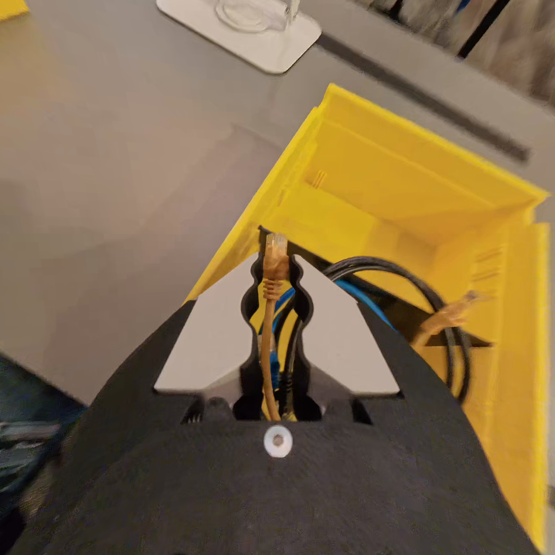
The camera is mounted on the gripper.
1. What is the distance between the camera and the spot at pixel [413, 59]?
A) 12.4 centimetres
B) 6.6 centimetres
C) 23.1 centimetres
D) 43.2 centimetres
D
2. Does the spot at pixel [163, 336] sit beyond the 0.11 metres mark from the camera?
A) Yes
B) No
B
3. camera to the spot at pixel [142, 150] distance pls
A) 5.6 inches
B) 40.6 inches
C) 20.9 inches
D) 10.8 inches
D
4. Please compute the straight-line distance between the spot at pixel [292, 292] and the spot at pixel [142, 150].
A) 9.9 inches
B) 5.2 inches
A
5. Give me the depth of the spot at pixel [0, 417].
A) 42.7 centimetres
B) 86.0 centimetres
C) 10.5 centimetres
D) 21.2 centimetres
D
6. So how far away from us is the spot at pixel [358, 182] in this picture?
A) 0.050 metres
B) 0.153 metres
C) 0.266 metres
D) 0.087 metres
C
